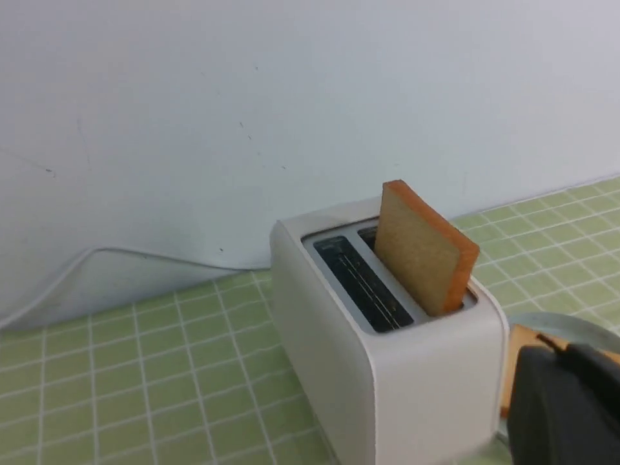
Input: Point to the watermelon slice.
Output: I don't see any watermelon slice in this image.
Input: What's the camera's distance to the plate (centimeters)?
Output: 62.3 cm
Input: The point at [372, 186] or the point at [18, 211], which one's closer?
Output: the point at [18, 211]
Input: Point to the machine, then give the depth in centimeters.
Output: [389, 361], 40.1 cm
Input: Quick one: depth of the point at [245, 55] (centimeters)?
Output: 62.5 cm
